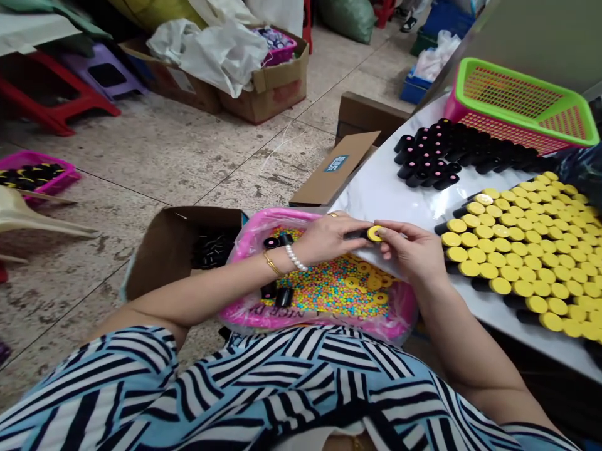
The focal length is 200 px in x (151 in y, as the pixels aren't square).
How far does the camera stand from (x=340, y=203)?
0.363 meters

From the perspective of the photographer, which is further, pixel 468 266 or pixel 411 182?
pixel 411 182

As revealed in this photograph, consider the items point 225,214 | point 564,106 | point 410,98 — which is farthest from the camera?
point 410,98

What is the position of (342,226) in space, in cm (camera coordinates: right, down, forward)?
(5.9, 0.1, 28.1)

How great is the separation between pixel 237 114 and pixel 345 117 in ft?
2.526

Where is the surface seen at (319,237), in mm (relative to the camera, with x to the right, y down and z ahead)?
(27, 21, 278)

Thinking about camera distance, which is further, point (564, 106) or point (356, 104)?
point (356, 104)

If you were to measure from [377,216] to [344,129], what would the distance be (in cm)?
90.5

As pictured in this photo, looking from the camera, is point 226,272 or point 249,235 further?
point 249,235

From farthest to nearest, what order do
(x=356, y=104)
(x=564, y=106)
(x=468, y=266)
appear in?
(x=356, y=104) > (x=564, y=106) > (x=468, y=266)

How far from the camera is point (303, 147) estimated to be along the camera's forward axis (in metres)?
1.282

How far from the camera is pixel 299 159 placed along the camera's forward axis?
4.044 feet

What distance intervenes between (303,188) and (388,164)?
1.220ft

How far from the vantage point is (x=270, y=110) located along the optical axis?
4.164 feet

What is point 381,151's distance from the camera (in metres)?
0.415

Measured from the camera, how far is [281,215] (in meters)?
0.390

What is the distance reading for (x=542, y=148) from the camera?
1.273 ft

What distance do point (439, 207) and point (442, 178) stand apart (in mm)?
74

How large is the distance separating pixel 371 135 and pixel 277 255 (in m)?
0.784

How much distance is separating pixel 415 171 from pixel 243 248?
0.361 m

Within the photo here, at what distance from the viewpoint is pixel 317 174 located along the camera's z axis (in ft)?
2.472

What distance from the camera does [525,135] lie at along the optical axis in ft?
1.232

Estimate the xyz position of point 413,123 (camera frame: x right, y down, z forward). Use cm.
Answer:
(27.6, -33.6, 45.8)
